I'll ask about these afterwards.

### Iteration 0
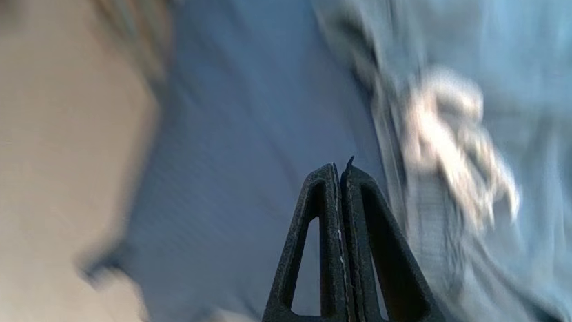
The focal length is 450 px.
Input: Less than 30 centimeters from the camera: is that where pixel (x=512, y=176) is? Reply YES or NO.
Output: NO
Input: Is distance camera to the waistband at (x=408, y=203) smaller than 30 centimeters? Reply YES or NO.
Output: NO

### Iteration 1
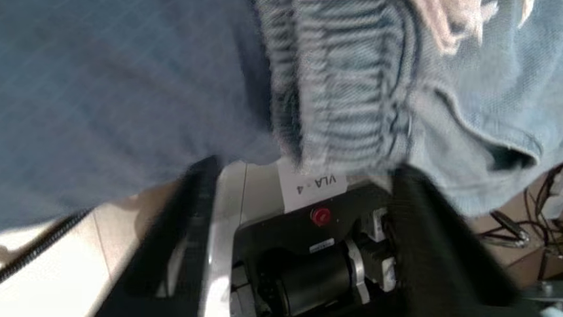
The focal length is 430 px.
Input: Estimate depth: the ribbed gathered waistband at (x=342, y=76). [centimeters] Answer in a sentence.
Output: Relative to the camera, the ribbed gathered waistband at (x=342, y=76) sits at a depth of 16.1 centimeters.
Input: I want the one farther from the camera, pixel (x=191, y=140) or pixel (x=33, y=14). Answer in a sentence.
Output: As for pixel (x=191, y=140) and pixel (x=33, y=14), the farther away is pixel (x=191, y=140).
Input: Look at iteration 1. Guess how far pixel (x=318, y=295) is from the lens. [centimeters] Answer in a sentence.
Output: Judging by eye, pixel (x=318, y=295) is 67.9 centimeters from the camera.
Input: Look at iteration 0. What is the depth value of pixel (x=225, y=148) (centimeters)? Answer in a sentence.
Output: Pixel (x=225, y=148) is at a depth of 38.7 centimeters.
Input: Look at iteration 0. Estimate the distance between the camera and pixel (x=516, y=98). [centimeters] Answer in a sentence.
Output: The range from the camera to pixel (x=516, y=98) is 40.5 centimeters.
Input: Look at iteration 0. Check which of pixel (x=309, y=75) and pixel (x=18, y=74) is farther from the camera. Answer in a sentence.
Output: For pixel (x=309, y=75) versus pixel (x=18, y=74), the deeper object is pixel (x=18, y=74).
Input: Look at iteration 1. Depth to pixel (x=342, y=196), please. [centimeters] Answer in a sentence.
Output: Pixel (x=342, y=196) sits 61.4 centimeters from the camera.
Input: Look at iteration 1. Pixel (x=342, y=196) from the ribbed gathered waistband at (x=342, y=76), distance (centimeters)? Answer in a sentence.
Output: The Euclidean distance from pixel (x=342, y=196) to the ribbed gathered waistband at (x=342, y=76) measures 46.5 centimeters.
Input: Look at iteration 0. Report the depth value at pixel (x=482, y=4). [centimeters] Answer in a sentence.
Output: The image puts pixel (x=482, y=4) at a depth of 45.7 centimeters.
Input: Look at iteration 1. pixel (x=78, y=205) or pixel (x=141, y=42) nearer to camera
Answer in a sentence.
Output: The nearer to the camera, of pixel (x=78, y=205) and pixel (x=141, y=42), is pixel (x=141, y=42).
